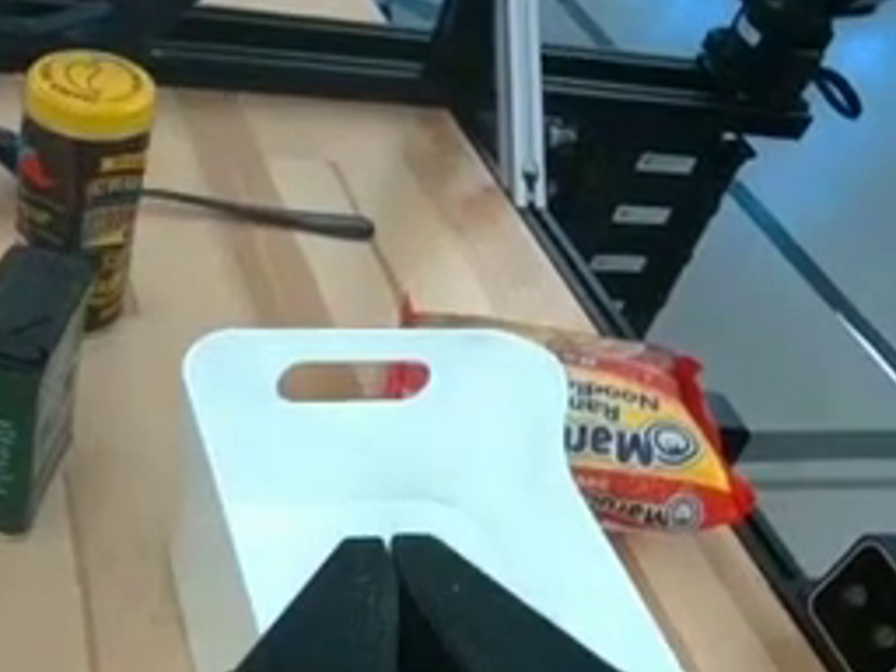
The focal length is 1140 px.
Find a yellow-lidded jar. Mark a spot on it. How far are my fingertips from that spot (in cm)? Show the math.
Where the fingertips would meet: pixel (402, 579), depth ≈ 11.0 cm
Yellow-lidded jar: pixel (92, 92), depth ≈ 42.3 cm
Ahead = object depth - fingertip depth = 42.3 - 11.0 = 31.3 cm
Right of the fingertips ≈ -8.7 cm
Down from the fingertips ≈ -12.7 cm
Straight-line distance = √(ahead² + right² + down²) = √(31.3² + (-8.7)² + (-12.7)²) = 34.9 cm
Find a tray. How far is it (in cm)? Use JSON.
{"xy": [309, 474], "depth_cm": 41.3}
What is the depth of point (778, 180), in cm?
270.5
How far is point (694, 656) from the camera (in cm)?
42.3
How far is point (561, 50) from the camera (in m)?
0.769
